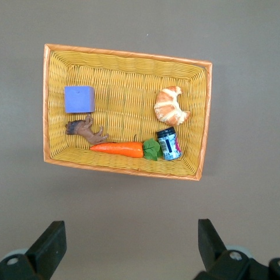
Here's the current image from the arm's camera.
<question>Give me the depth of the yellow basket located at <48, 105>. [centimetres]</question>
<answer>55</answer>
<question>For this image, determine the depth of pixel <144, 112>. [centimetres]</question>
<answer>60</answer>
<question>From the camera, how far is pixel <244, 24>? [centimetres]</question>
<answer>56</answer>
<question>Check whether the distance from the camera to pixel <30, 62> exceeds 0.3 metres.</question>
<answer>yes</answer>
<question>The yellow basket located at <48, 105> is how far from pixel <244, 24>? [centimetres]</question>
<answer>53</answer>
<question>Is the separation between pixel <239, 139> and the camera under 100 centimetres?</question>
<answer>yes</answer>
